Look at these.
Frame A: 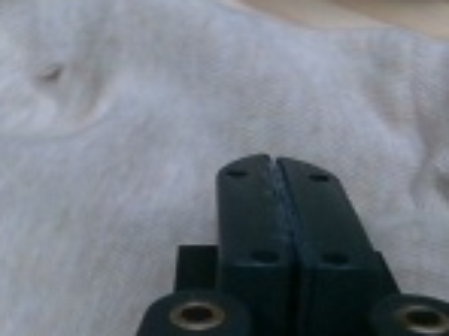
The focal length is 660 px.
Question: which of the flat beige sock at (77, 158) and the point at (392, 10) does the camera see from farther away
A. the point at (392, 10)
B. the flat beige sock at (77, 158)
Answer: A

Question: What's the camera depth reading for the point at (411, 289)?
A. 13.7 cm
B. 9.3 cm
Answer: B

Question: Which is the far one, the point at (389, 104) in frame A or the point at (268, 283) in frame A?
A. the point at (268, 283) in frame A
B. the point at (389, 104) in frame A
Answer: B

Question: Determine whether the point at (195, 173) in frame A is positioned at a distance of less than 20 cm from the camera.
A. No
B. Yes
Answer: B

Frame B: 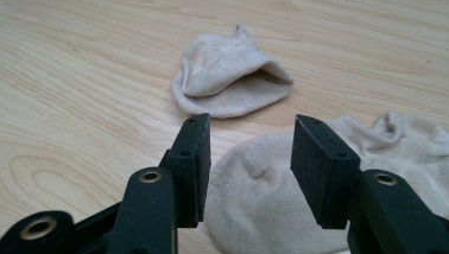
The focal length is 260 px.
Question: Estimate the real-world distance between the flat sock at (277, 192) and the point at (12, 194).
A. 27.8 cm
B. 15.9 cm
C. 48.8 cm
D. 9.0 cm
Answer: B

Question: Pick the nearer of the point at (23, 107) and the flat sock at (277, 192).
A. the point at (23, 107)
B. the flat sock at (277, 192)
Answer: B

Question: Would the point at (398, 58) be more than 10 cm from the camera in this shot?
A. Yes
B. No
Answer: A

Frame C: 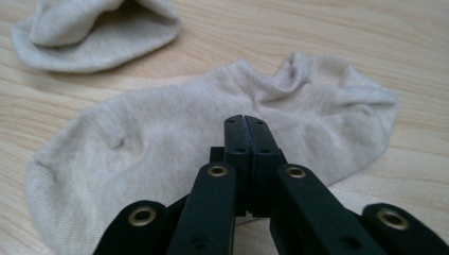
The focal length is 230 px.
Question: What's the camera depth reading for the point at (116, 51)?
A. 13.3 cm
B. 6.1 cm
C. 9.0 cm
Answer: A

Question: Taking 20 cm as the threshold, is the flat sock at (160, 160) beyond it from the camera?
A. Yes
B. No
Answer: B

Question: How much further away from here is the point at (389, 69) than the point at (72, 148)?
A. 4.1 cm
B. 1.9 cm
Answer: A

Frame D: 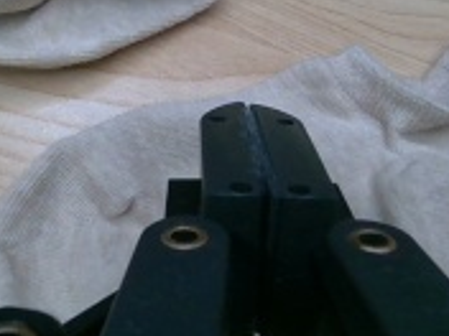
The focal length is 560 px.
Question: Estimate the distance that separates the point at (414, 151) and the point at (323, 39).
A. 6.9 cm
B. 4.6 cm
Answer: B

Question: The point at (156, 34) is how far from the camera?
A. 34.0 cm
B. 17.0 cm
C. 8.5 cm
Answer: B

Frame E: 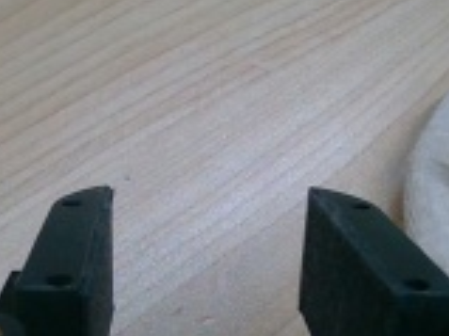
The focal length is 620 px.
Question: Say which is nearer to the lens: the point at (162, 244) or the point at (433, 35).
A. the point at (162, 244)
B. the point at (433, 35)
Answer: A

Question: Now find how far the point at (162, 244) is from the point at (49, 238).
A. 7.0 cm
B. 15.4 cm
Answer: A

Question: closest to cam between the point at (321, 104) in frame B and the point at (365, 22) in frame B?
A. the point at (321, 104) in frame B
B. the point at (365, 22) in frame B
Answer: A

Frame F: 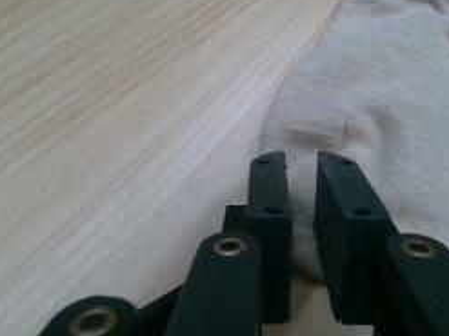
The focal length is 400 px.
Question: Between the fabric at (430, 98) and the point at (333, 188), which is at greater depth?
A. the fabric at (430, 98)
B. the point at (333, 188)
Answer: A

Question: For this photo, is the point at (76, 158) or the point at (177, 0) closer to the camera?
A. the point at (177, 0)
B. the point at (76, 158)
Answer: B

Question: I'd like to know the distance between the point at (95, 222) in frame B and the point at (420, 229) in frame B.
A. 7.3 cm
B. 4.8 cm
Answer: A

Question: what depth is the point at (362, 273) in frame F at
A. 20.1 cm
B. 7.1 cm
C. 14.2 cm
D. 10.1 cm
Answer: B

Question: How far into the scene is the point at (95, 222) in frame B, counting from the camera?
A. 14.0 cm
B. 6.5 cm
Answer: B

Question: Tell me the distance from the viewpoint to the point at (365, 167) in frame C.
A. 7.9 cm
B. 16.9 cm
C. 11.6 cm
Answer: C

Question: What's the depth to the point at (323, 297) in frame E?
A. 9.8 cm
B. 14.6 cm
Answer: A

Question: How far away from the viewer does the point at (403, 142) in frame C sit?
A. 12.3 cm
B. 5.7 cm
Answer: A

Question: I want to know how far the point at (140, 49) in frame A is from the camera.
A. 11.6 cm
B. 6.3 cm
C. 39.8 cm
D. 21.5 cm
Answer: A

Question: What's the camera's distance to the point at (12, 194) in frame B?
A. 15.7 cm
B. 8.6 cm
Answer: A

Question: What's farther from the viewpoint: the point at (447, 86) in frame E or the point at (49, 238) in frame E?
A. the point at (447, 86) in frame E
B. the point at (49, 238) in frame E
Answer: A

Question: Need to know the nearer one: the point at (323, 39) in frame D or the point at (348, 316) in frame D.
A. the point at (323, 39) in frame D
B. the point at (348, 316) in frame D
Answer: B

